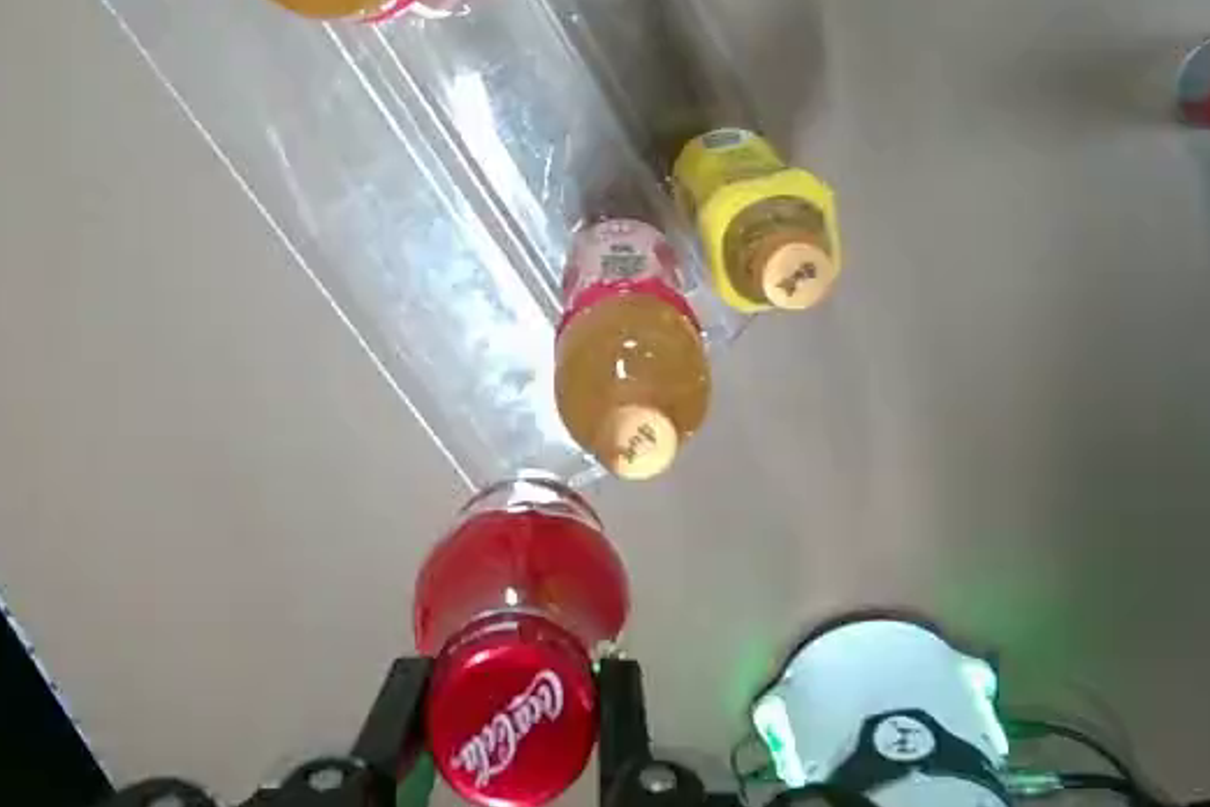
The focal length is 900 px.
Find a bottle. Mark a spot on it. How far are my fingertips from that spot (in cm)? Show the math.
Where the fingertips would meet: pixel (519, 703), depth ≈ 15.6 cm
Bottle: pixel (494, 678), depth ≈ 13.6 cm
Ahead = object depth - fingertip depth = 13.6 - 15.6 = -2.0 cm
Right of the fingertips ≈ -0.3 cm
Down from the fingertips ≈ -1.0 cm
Total distance = √(ahead² + right² + down²) = √((-2.0)² + (-0.3)² + (-1.0)²) = 2.3 cm
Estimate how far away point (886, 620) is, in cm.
69.9
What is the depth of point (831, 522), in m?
0.665
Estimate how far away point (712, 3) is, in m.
0.522
